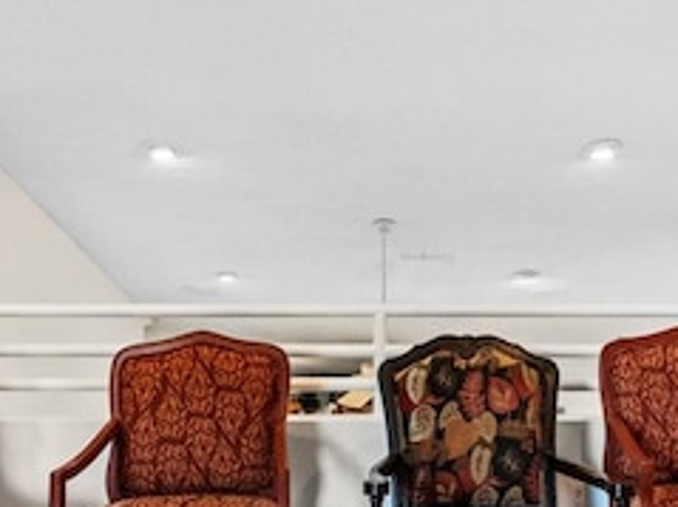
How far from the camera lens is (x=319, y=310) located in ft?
8.96

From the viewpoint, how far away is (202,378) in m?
2.57

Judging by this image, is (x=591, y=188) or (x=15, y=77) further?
(x=591, y=188)

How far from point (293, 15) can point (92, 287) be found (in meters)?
3.02

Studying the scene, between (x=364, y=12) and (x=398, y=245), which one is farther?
(x=398, y=245)

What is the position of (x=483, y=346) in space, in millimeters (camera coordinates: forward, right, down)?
(2508, 455, 292)

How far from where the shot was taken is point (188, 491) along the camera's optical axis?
249 cm

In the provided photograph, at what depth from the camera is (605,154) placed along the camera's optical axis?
3948 mm

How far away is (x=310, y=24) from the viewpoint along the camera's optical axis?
10.2 ft

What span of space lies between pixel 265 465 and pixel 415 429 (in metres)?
0.50

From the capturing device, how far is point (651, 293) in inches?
244

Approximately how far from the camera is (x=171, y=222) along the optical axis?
4853 mm

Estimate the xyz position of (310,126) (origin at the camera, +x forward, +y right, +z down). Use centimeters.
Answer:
(377, -12, -59)

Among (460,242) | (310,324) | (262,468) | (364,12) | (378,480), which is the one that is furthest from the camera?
(310,324)

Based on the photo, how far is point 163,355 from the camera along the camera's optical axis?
259 centimetres

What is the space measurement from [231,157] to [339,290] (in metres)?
2.27

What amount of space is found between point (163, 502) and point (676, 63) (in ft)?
8.45

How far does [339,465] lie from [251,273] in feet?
9.72

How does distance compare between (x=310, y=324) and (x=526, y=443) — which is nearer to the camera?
(x=526, y=443)

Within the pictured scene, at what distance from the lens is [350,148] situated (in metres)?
3.95

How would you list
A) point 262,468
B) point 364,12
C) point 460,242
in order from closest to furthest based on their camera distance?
1. point 262,468
2. point 364,12
3. point 460,242

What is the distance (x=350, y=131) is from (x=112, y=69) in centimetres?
108

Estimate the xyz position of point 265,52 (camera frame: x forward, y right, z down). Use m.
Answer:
(3.27, -0.29, -0.80)
